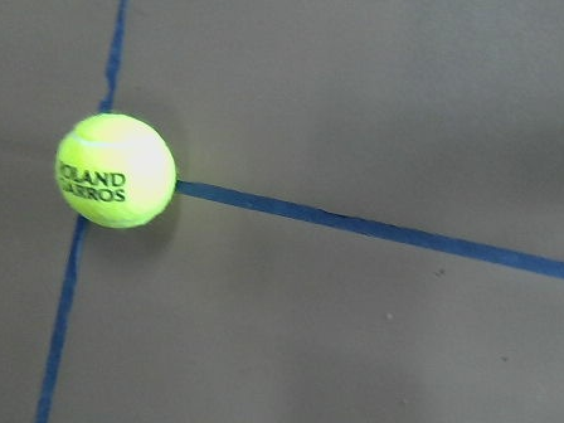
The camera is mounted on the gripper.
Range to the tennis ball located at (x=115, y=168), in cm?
33.1 centimetres.
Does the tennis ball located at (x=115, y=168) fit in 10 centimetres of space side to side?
Yes.
